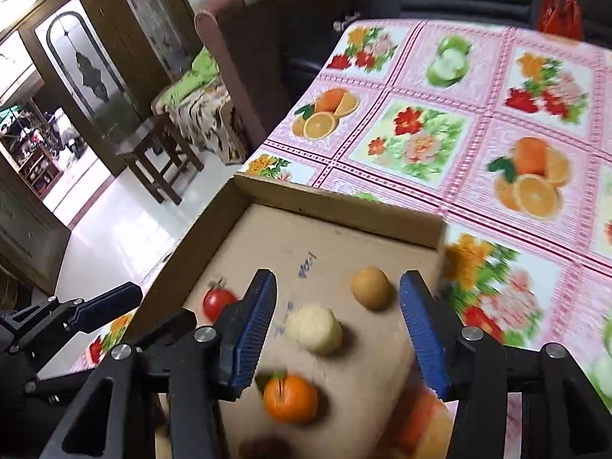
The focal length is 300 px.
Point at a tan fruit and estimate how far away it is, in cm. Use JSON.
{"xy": [371, 288], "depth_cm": 19.0}
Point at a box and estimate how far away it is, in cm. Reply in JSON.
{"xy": [343, 206], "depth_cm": 22.7}
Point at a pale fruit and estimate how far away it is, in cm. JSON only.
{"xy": [314, 329], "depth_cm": 16.6}
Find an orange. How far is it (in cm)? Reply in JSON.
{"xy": [289, 397], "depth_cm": 14.3}
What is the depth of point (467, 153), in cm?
25.8
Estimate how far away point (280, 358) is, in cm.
18.7
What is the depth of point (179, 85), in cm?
191.8
